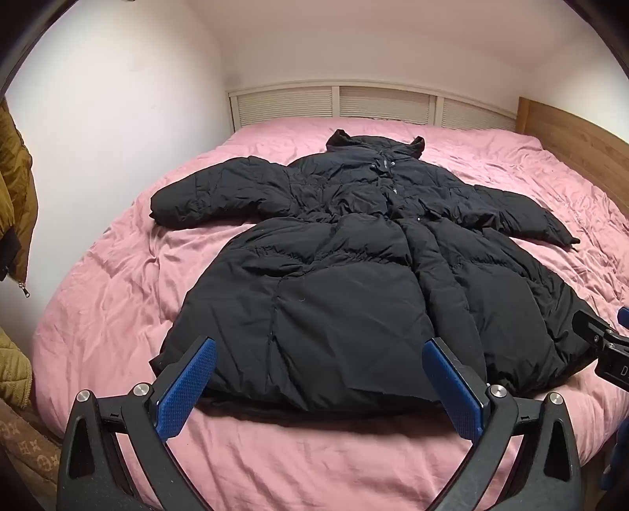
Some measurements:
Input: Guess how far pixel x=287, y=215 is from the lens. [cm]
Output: 47.2
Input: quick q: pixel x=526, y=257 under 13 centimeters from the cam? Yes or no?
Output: no
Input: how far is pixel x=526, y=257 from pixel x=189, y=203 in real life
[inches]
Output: 26.3
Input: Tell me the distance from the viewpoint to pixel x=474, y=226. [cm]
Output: 39.3
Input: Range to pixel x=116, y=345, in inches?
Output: 9.8
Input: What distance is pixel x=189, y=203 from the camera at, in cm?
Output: 43.4
